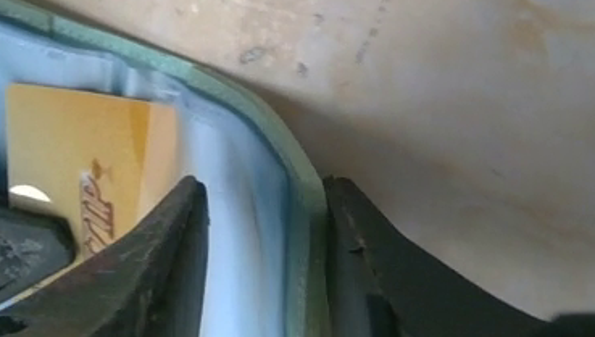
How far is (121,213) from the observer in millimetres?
179

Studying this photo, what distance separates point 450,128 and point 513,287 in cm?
3.4

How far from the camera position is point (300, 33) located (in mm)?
146

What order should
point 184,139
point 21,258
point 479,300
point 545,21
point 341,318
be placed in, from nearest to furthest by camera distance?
1. point 479,300
2. point 545,21
3. point 341,318
4. point 184,139
5. point 21,258

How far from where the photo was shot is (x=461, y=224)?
0.466 ft

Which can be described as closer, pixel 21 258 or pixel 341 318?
pixel 341 318

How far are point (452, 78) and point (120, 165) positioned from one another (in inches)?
3.41

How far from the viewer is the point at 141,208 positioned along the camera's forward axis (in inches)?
6.92

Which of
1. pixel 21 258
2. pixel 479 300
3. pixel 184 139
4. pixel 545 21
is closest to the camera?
pixel 479 300

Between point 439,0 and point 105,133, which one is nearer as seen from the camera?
point 439,0

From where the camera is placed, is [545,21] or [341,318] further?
[341,318]

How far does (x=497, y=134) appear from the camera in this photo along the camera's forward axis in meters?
0.132

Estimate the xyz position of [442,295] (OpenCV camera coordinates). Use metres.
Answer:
(0.017, 0.015, 0.086)

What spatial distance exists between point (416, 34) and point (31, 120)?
108 millimetres

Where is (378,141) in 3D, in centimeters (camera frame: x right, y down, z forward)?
(1.7, -0.6, 14.6)

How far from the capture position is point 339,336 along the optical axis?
14.5 centimetres

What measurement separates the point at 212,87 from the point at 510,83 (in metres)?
0.067

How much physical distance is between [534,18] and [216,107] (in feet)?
0.235

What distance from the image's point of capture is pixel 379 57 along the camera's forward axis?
0.139 metres

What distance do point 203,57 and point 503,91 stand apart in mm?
69

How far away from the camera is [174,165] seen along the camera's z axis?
169 mm

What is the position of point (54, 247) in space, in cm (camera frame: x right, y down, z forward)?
(-6.5, 2.1, 18.7)

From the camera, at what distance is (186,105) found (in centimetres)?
16.2
